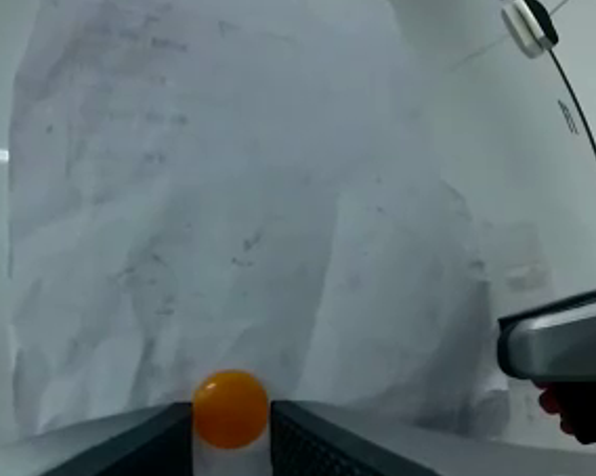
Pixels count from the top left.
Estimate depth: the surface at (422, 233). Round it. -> 16 centimeters
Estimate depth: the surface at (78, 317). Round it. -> 9 centimeters
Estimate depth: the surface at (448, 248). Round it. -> 16 centimeters
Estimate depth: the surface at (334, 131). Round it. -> 15 centimeters
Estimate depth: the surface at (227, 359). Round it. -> 11 centimeters
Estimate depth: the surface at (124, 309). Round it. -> 10 centimeters
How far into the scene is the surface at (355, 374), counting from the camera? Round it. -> 13 centimeters
